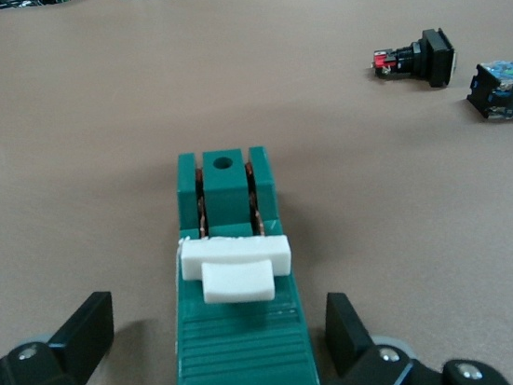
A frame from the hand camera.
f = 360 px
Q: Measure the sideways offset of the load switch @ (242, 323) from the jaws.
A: Right by 0.011 m.
